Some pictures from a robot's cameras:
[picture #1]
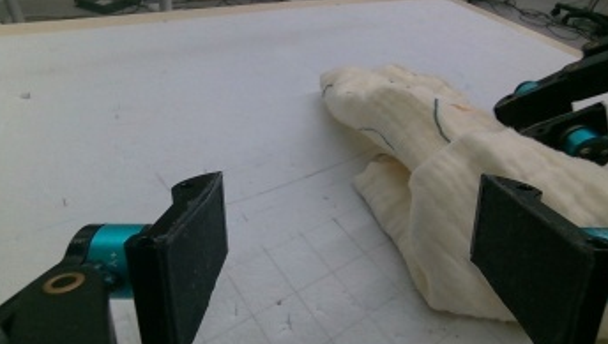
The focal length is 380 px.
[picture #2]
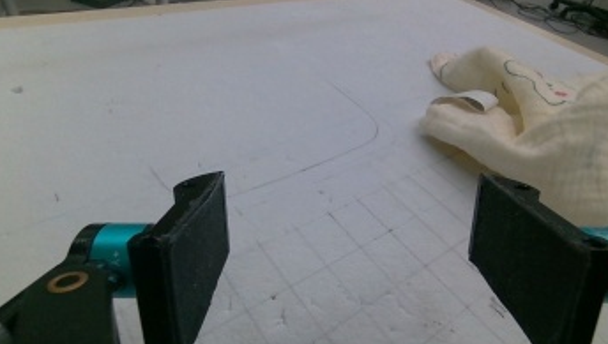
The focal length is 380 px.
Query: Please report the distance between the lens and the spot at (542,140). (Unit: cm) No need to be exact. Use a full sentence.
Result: The spot at (542,140) is at a depth of 20 cm.
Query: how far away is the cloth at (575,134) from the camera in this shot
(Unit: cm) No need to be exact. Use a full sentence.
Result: The range from the camera to the cloth at (575,134) is 19 cm.
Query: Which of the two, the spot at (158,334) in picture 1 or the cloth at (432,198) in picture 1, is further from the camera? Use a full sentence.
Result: Of the spot at (158,334) in picture 1 and the cloth at (432,198) in picture 1, the camera is farther from the cloth at (432,198) in picture 1.
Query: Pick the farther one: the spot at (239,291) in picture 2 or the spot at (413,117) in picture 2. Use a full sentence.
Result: Of the spot at (239,291) in picture 2 and the spot at (413,117) in picture 2, the one farther from the camera is the spot at (413,117) in picture 2.
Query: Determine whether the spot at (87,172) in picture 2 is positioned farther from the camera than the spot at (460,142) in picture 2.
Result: No.
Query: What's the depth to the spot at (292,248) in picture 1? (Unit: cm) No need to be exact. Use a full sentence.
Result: The spot at (292,248) in picture 1 has a depth from the camera of 17 cm.
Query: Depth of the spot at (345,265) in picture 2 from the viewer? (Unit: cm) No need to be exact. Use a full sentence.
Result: The spot at (345,265) in picture 2 appears at a camera distance of 17 cm.
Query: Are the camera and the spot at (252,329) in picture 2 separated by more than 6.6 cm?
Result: Yes.
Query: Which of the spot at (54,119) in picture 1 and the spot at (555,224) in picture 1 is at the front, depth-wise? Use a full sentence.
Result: Between the spot at (54,119) in picture 1 and the spot at (555,224) in picture 1, the one closer to the camera is the spot at (555,224) in picture 1.
